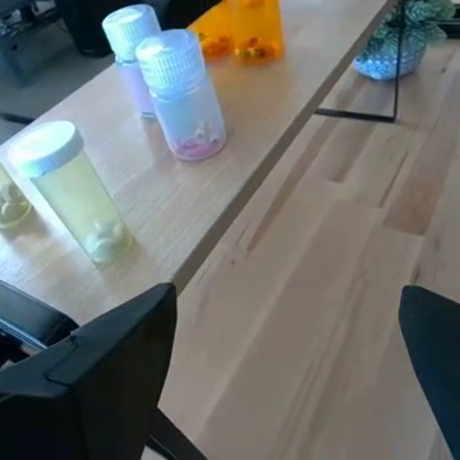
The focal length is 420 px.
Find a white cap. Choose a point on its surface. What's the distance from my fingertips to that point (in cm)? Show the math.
Where the fingertips would meet: pixel (297, 305), depth ≈ 11.0 cm
White cap: pixel (47, 146), depth ≈ 15.2 cm
Ahead = object depth - fingertip depth = 15.2 - 11.0 = 4.2 cm
Right of the fingertips ≈ -8.8 cm
Down from the fingertips ≈ -5.1 cm
Total distance = √(ahead² + right² + down²) = √(4.2² + (-8.8)² + (-5.1)²) = 11.0 cm
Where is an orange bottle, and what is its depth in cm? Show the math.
Position in the image: (258, 31)
Opposite edges: (233, 32), (281, 27)
Span in pixels = √((281 - 233)² + (32 - 27)²) = 48 px
Real span ≈ 3.5 cm
Depth = focal length × real span / span in pixels = 420 × 3.5 / 48 = 30.6 cm
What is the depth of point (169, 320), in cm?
9.7
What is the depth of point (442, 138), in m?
0.43
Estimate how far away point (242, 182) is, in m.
0.21
